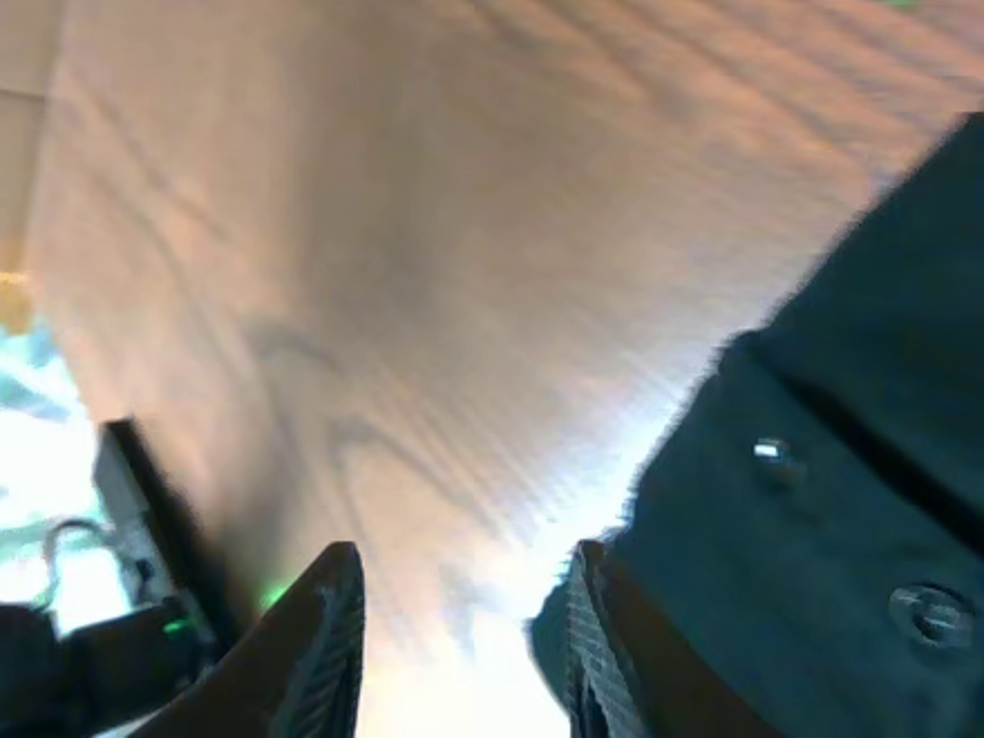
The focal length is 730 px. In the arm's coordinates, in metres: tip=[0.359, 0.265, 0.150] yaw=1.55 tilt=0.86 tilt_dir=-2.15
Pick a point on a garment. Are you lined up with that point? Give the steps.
Garment: pixel (904, 544)
Going straight down, the gripper lands at: (796, 473)
Gap right in the picture ≈ 0.023 m
Gap up in the picture ≈ -0.013 m
Picture right, in the arm's axes = (cos(yaw), sin(yaw)) = (cos(1.55), sin(1.55)) = (0.021, 1.000)
Picture up, in the arm's axes = (-sin(yaw), cos(yaw)) = (-1.000, 0.021)
Move = gap right × picture right + gap up × picture up = 0.023 × (0.021, 1.000) + (-0.013) × (-1.000, 0.021) = (0.013, 0.023) m
New position = tip + move = (0.359, 0.265) + (0.013, 0.023) = (0.372, 0.288) m
Distance to move = √(0.013² + 0.023²) = 0.026 m
Lined up (within 0.02 m)? 0.026 ≥ 0.02, so no
